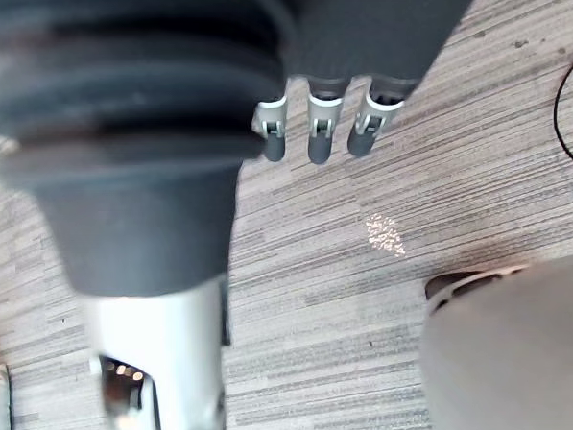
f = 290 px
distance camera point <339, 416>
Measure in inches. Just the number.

21.3

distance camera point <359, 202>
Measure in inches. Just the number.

23.7

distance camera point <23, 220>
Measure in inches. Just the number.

36.8

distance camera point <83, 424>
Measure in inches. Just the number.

28.2

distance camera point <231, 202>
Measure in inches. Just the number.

2.6

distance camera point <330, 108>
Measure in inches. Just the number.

5.6

